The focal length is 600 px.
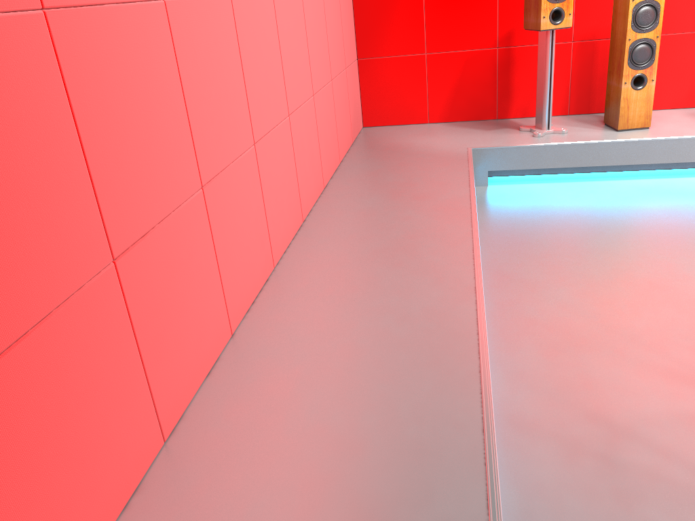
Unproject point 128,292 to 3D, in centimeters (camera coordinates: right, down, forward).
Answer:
(-49, 7, 134)

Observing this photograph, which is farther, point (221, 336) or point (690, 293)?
point (690, 293)

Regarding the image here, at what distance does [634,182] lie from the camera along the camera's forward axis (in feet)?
12.0

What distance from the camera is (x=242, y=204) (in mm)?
2050

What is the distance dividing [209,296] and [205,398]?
0.30 m

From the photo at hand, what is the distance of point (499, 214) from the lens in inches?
133

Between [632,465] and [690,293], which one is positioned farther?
[690,293]

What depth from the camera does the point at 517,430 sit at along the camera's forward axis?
70.1 inches

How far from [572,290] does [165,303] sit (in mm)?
1723

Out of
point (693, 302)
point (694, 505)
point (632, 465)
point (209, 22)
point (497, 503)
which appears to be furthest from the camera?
point (693, 302)

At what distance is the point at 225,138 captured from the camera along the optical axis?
75.2 inches

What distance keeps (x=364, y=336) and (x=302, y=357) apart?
0.21 metres

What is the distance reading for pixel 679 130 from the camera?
12.1 feet

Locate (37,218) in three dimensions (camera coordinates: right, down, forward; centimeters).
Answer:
(-54, -7, 106)

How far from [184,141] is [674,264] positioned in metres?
2.15

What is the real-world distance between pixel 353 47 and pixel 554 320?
8.89 feet

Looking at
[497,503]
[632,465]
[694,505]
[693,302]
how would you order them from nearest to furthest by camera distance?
1. [497,503]
2. [694,505]
3. [632,465]
4. [693,302]

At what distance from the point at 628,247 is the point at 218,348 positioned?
6.62 feet

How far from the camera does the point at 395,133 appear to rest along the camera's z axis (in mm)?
4314

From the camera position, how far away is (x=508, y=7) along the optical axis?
4.10 metres

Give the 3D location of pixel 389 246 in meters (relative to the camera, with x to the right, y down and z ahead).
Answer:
(0.17, -0.06, 2.48)

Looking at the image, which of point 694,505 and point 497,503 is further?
point 694,505

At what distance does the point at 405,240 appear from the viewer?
2.52 m
